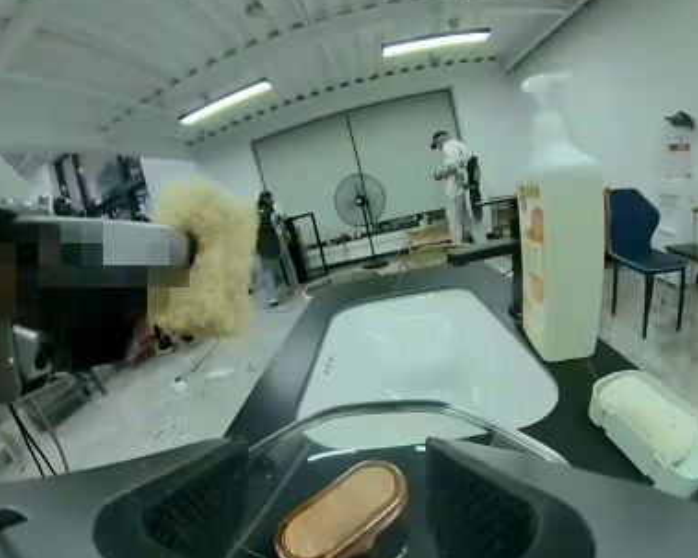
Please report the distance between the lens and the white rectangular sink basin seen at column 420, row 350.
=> 41.1 centimetres
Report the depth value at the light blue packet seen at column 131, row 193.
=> not found
